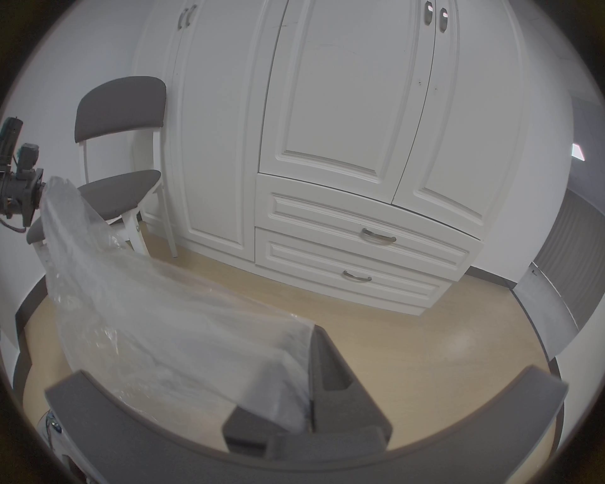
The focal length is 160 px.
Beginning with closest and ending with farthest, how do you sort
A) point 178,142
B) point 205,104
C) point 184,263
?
point 205,104 < point 178,142 < point 184,263

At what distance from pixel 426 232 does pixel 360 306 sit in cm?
41.1

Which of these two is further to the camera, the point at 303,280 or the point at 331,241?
the point at 303,280

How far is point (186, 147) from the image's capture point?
0.455m

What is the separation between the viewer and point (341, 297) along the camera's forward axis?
0.667 m

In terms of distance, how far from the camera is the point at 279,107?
351mm

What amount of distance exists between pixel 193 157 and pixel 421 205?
75.5 cm

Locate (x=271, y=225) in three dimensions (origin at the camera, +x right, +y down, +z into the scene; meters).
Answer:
(-0.103, -0.056, 0.538)

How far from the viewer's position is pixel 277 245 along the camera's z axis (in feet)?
1.930

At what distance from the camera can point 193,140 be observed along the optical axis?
1.437ft

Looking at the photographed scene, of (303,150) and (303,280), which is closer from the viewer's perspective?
(303,150)

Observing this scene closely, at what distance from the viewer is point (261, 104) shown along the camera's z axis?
13.87 inches

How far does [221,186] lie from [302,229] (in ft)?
1.033

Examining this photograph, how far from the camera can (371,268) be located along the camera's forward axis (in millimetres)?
544

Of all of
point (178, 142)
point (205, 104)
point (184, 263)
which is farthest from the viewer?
point (184, 263)

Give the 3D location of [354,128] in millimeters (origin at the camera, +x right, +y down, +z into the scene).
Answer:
(131, -284, 345)

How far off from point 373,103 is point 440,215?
363mm

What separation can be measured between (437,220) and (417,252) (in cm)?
12.0

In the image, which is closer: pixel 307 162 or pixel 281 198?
pixel 307 162

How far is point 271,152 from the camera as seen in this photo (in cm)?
42.0

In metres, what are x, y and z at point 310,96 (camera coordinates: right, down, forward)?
(0.021, -0.363, 0.324)

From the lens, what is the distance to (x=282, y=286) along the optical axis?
688 mm

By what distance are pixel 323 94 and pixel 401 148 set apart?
0.236 meters
